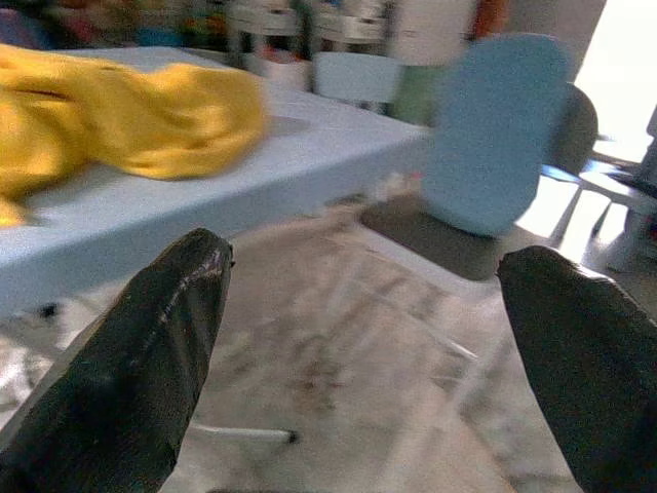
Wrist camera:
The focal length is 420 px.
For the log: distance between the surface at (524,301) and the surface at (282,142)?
355 mm

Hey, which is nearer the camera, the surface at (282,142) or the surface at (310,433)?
The surface at (282,142)

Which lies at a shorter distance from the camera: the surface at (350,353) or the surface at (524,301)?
The surface at (524,301)

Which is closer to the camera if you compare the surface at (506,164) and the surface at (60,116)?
The surface at (60,116)

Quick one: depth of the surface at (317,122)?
473 mm

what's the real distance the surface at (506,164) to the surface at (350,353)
588 mm

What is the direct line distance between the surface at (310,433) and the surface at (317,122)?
691 mm

